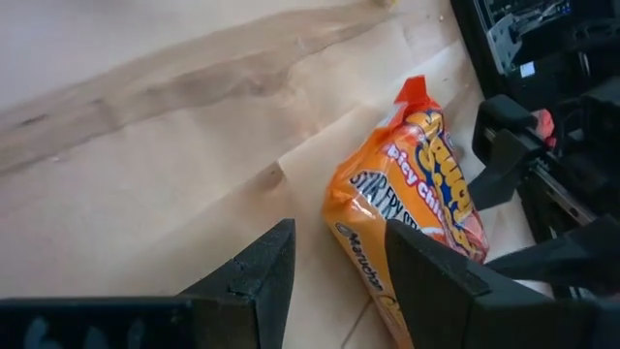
From the lens, pixel [145, 19] is about 4 inches away.
From the viewpoint of this photo, pixel [365, 45] is 8 inches away.
The camera is separated from pixel [44, 47] by 3 inches.
The real-world distance between pixel [150, 149] and pixel [449, 333] is approximately 4 inches.
From the lens, pixel [565, 81] is about 13 inches away.
The vector from pixel [565, 81] to pixel [365, 45] has a length of 10 inches.
The camera is separated from pixel [150, 149] by 4 inches.
